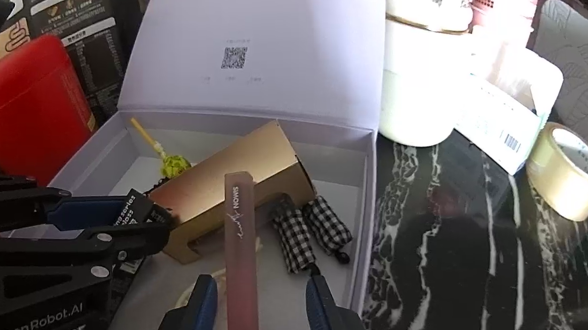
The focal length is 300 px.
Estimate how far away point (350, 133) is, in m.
0.197
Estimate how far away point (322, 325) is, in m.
0.091
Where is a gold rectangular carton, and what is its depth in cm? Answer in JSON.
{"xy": [251, 154], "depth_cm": 17.3}
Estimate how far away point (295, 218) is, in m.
0.187
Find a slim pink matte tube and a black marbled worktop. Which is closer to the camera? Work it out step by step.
Slim pink matte tube: pixel (242, 286), depth ≈ 13.8 cm
Black marbled worktop: pixel (490, 262), depth ≈ 17.5 cm
Comparison: 13.8 < 17.5
Answer: slim pink matte tube
